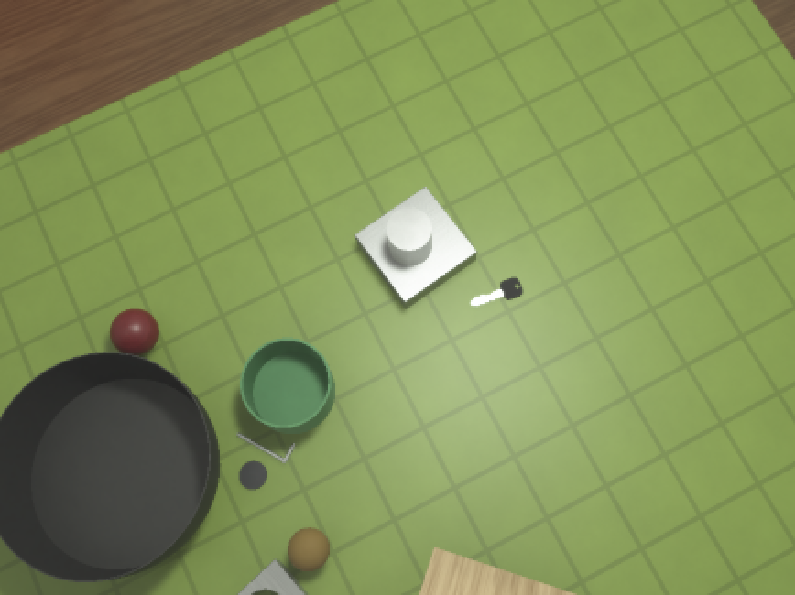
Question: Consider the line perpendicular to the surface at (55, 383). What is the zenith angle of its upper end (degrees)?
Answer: 85 degrees

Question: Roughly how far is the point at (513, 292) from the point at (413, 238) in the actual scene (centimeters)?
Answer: 12 centimetres

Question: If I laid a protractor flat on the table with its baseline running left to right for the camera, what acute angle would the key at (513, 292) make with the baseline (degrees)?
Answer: 20 degrees

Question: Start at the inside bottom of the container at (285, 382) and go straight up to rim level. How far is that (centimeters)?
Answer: 4 centimetres

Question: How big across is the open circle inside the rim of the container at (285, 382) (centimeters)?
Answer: 7 centimetres

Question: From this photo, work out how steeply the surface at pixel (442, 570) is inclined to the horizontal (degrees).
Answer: 52 degrees

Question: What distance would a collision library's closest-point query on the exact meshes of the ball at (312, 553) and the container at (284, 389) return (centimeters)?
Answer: 8 centimetres

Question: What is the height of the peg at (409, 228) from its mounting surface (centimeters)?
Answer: 5 centimetres

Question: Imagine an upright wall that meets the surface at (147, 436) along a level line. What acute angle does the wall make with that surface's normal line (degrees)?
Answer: 0 degrees

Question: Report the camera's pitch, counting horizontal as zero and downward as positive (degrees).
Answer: 74 degrees

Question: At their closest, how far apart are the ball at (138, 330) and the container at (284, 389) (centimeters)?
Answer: 9 centimetres

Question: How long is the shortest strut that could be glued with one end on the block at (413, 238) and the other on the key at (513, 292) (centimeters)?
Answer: 3 centimetres

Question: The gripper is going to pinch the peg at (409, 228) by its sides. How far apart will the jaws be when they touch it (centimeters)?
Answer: 4 centimetres

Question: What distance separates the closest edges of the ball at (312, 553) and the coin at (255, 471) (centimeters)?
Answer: 5 centimetres

